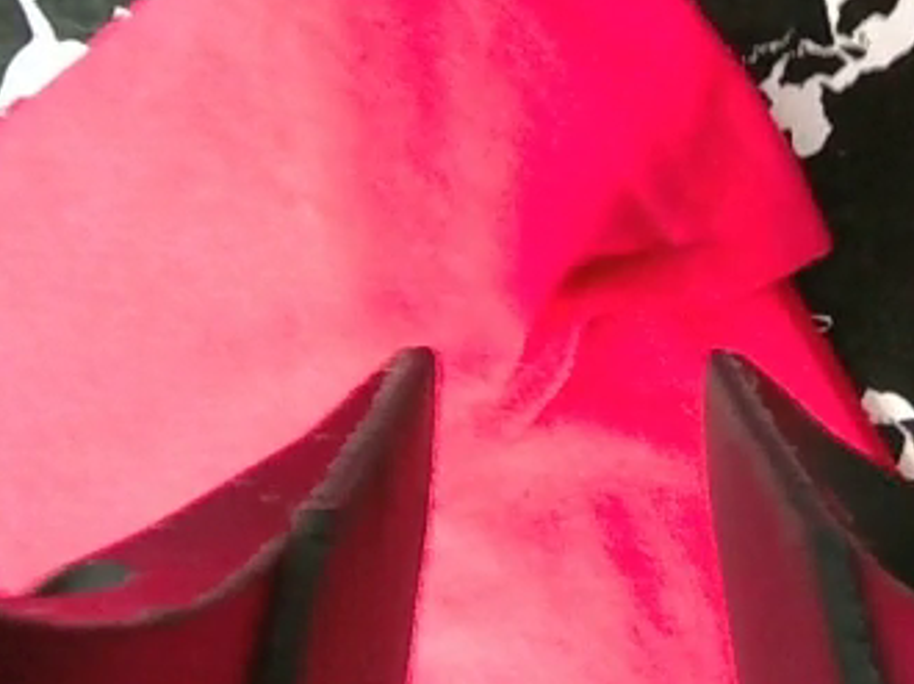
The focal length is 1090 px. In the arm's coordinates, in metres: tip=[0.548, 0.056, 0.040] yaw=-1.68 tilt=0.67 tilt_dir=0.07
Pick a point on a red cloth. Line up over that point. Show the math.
Red cloth: at (430, 112)
Spot straight below the gripper: (588, 325)
Error right in the image ≈ -0.024 m
Error up in the image ≈ 0.034 m
Image right, in the arm's axes = (cos(yaw), sin(yaw)) = (cos(-1.68), sin(-1.68)) = (-0.109, -0.994)
Image up, in the arm's axes = (-sin(yaw), cos(yaw)) = (0.994, -0.109)
Move = error right × image right + error up × image up = -0.024 × (-0.109, -0.994) + 0.034 × (0.994, -0.109) = (0.036, 0.020) m
Target = tip + move = (0.548, 0.056) + (0.036, 0.020) = (0.584, 0.076) m
Length of the move = √(0.036² + 0.020²) = 0.041 m
Lined up before the move (within 0.02 m)? 0.041 ≥ 0.02, so no
